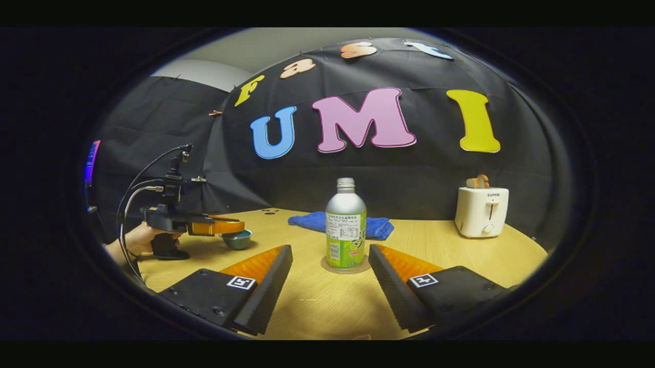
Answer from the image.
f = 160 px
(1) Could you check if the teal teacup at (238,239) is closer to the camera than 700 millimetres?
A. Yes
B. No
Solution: A
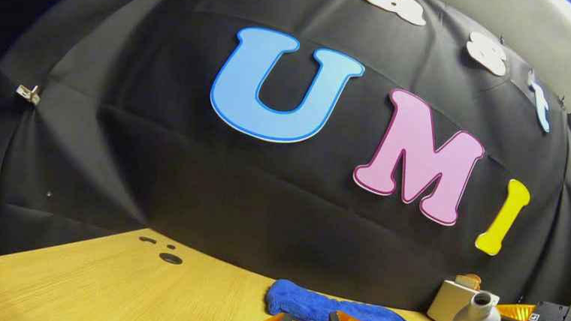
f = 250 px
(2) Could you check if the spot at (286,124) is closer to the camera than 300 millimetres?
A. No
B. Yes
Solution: A
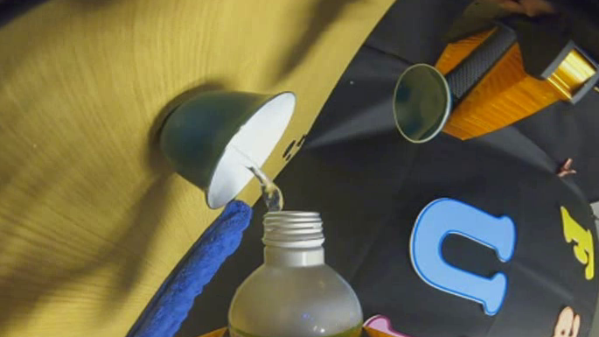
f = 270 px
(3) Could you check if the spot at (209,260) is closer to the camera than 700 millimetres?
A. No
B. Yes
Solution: B
